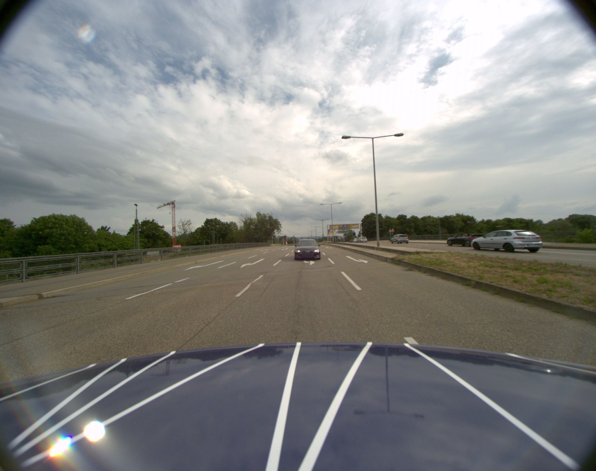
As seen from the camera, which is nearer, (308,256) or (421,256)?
(421,256)

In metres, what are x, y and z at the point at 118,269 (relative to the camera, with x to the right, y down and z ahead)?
(-11.11, 1.96, 12.91)

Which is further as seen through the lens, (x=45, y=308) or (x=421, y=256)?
(x=421, y=256)

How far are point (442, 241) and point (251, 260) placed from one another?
3181 cm

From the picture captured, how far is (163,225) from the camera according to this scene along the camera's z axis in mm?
77996

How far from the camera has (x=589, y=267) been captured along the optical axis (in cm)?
811

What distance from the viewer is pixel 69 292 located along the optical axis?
292 inches

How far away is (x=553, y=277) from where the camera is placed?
5.95 meters

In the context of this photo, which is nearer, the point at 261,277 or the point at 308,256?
the point at 261,277

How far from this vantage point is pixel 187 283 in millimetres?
8475

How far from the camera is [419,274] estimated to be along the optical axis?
8.70m

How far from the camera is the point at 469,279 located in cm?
649

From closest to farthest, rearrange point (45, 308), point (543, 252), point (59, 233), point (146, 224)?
1. point (45, 308)
2. point (543, 252)
3. point (59, 233)
4. point (146, 224)

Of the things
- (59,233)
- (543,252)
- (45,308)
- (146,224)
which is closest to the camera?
(45,308)

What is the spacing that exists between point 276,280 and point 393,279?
4.68 metres

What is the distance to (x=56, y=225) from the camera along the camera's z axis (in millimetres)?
52442

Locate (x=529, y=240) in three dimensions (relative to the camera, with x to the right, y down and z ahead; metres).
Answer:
(13.32, 0.13, 12.10)

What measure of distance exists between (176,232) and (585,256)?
87062 millimetres

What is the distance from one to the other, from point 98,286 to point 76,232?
224ft

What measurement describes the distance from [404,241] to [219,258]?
2714 centimetres

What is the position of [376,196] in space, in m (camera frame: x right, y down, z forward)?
(6.98, -3.67, 18.85)

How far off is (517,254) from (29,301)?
23634 millimetres

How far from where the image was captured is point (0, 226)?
60.8 metres
